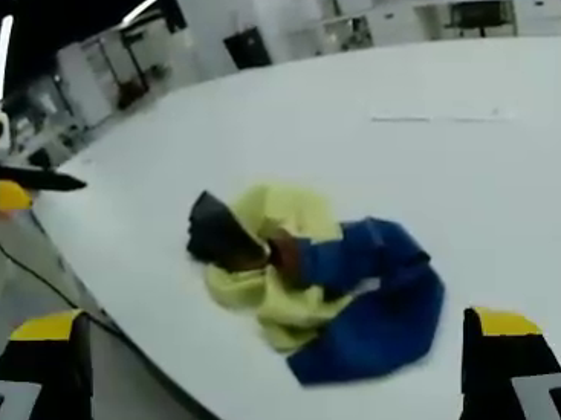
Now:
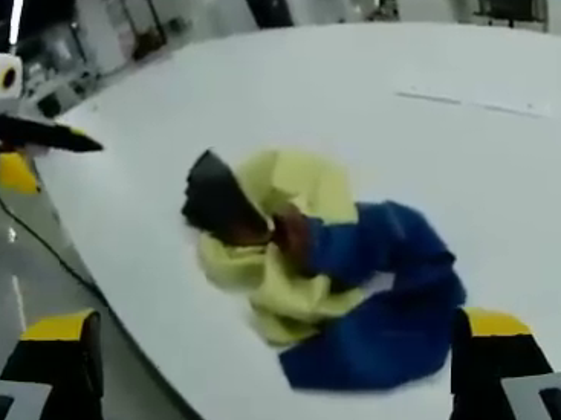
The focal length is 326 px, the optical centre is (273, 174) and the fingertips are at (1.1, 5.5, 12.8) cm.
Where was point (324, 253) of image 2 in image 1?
[314, 267]
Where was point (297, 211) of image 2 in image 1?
[287, 234]
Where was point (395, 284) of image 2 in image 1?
[381, 286]
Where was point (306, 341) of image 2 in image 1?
[308, 344]
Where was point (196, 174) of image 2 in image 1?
[196, 214]
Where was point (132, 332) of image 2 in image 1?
[148, 353]
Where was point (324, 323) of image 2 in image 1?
[322, 326]
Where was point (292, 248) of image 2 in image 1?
[286, 266]
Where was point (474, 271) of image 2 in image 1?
[451, 266]
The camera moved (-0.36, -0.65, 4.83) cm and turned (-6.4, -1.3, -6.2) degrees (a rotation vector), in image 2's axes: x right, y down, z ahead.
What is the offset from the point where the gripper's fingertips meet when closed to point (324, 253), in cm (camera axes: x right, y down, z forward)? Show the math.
In image 1: (314, 267)
Lens distortion: too large to triangulate
Estimated depth ≈ 25.7 cm
Right of the camera ≈ 4.1 cm
Down from the camera ≈ 6.5 cm
Offset = (right, down, depth) - fingertips = (4.1, 6.5, 25.7) - (1.1, 5.5, 12.8) = (3.0, 1.0, 12.9) cm
Is that point where the fingertips would close? no
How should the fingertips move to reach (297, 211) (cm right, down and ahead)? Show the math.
In image 1: (287, 234)
Lens distortion: small
Corrected for the turn = (287, 234) rotated by (6.4, 1.3, 6.2) degrees = (290, 199)
Shift in y = 199 - 211 = -12 px
Pixels from centre = 199 - 174 = 25 px
Depth = (focal length × move down - pixels from centre × move ahead) / shift = (326 × (-0.65) - 25 × 4.83) / (-12) = (-211.9 - 120.75) / (-12) = -332.65 / (-12) = 27.7 cm
Right of the camera = (x - centre x) × depth / focal length = (297 - 273) × 27.7 / 326 = 2.0 cm
Down from the camera = (y - centre y) × depth / focal length = (211 - 174) × 27.7 / 326 = 3.1 cm
Offset = (right, down, depth) - fingertips = (2.0, 3.1, 27.7) - (1.1, 5.5, 12.8) = (0.9, -2.4, 14.9) cm
Is that point where the fingertips would close? no
